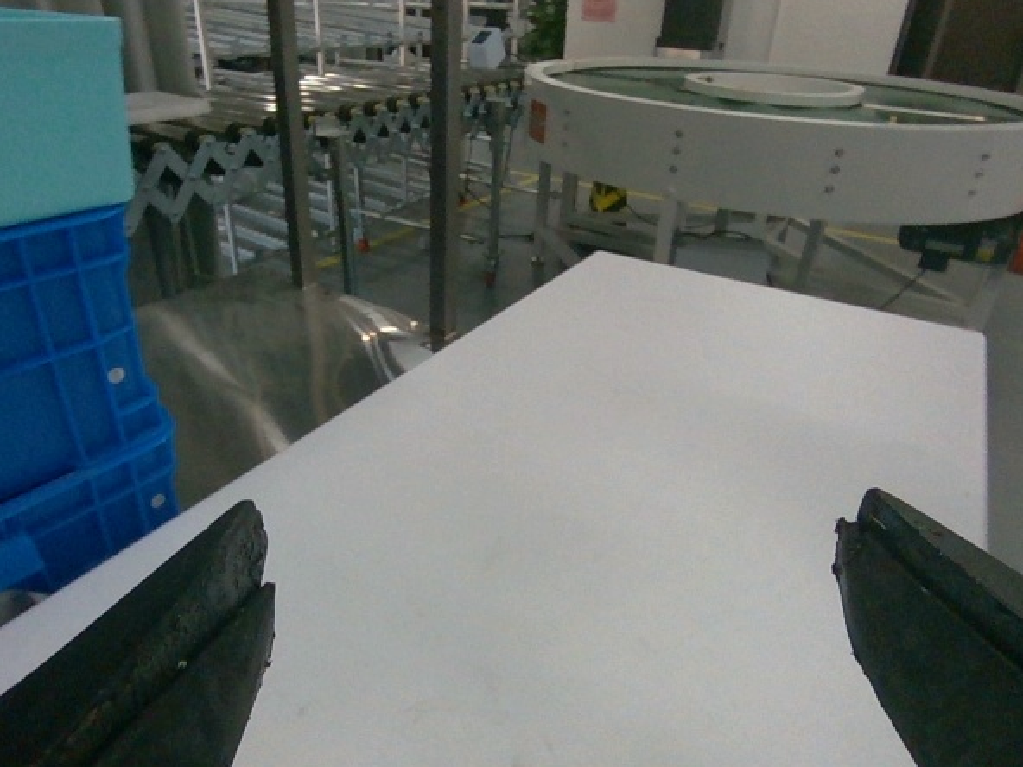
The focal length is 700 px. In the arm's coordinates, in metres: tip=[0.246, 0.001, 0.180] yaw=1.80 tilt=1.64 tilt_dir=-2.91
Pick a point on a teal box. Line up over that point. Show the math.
Teal box: pixel (18, 111)
Spot straight below the gripper: below the image
Gap right in the image ≈ -0.254 m
Gap up in the image ≈ 0.302 m
Image right, in the arm's axes = (cos(yaw), sin(yaw)) = (cos(1.80), sin(1.80)) = (-0.227, 0.974)
Image up, in the arm's axes = (-sin(yaw), cos(yaw)) = (-0.974, -0.227)
Move = gap right × image right + gap up × image up = -0.254 × (-0.227, 0.974) + 0.302 × (-0.974, -0.227) = (-0.236, -0.316) m
Target = tip + move = (0.246, 0.001) + (-0.236, -0.316) = (0.010, -0.315) m
Distance to move = √((-0.236)² + (-0.316)²) = 0.394 m
Lined up before moving (within 0.02 m)? 0.394 ≥ 0.02, so no
